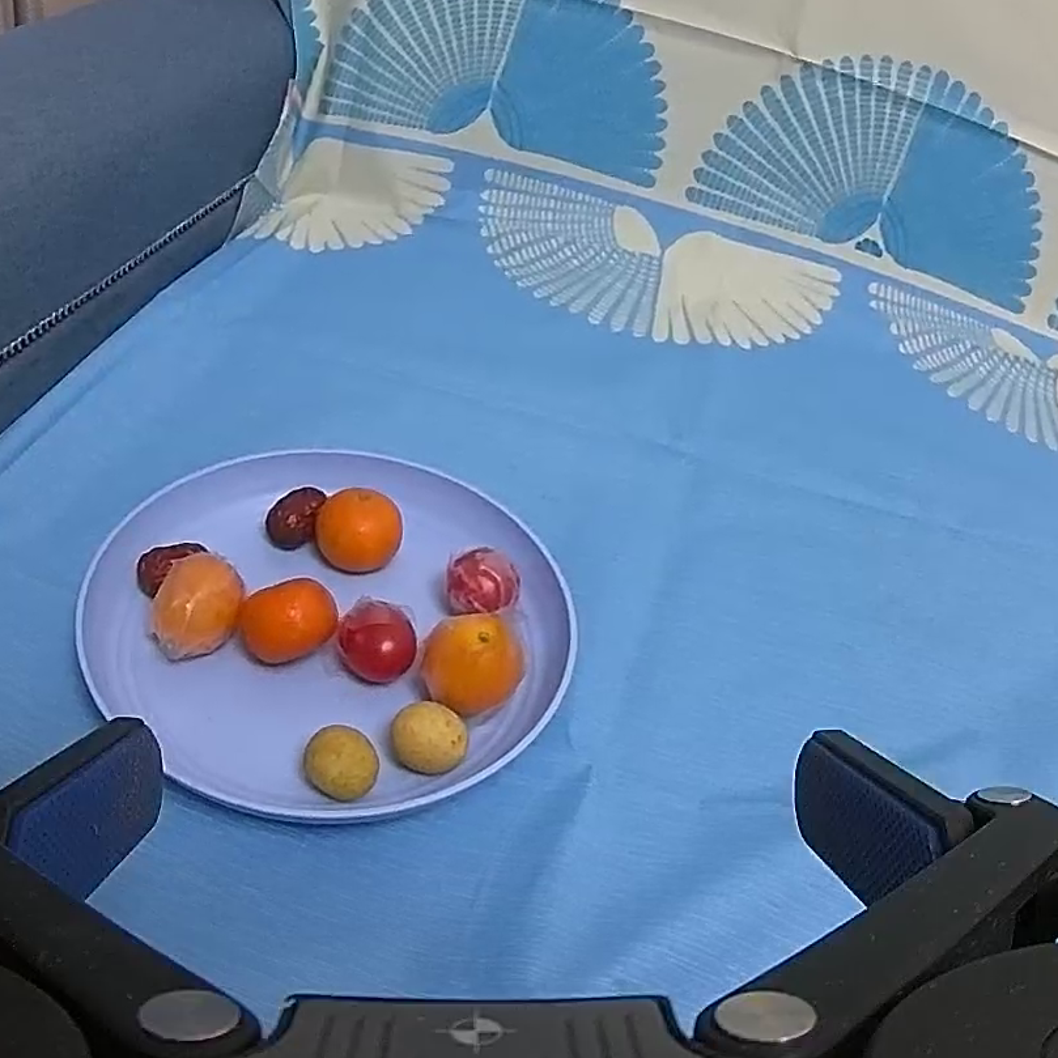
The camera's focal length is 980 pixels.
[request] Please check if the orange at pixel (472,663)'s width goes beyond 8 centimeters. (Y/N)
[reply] N
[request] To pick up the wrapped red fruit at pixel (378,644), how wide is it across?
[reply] 3.2 centimeters
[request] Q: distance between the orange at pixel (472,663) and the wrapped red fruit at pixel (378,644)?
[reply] 3.8 centimeters
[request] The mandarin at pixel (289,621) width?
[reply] 4.1 centimeters
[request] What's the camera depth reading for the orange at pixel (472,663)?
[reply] 36.1 centimeters
